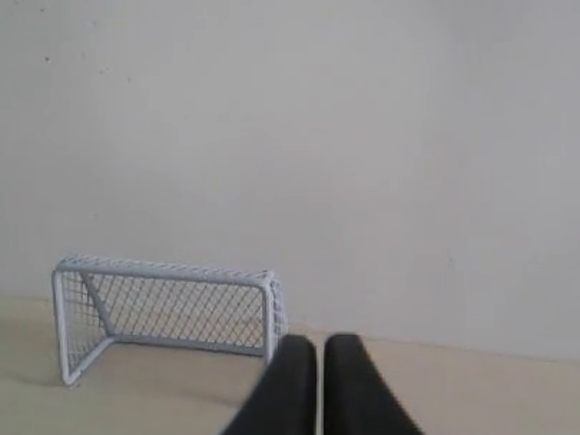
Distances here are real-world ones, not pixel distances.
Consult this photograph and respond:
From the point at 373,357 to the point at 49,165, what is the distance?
1.365ft

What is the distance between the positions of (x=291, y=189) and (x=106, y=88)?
0.224 metres

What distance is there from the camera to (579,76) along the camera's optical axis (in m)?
0.624

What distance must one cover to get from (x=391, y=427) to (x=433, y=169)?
0.619m

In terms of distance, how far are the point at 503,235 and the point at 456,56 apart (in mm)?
182

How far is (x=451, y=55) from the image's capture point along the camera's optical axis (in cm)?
64.9

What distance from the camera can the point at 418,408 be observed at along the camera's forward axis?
2.109 feet

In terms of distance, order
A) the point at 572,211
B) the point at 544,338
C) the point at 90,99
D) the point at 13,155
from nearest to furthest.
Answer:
the point at 572,211 → the point at 544,338 → the point at 90,99 → the point at 13,155

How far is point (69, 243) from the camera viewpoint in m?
0.835

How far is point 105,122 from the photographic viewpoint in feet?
2.533

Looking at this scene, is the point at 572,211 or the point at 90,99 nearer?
the point at 572,211

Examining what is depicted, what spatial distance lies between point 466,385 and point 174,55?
1.440 ft

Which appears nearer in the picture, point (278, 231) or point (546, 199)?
point (546, 199)

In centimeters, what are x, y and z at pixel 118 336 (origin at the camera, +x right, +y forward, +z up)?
(-18.3, 77.4, -12.8)

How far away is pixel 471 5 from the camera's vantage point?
63.0 centimetres

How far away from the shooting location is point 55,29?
75.4 cm

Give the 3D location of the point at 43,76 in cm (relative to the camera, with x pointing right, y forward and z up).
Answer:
(-26.4, 77.5, 15.2)

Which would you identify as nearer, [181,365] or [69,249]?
[181,365]

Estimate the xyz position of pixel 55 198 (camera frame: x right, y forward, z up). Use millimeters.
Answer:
(-265, 821, 22)

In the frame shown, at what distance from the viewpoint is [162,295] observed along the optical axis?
2.579 ft

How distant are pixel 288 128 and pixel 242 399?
0.268 meters

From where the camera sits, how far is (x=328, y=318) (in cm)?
77.3

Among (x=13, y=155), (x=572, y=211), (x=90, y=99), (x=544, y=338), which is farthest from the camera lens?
(x=13, y=155)
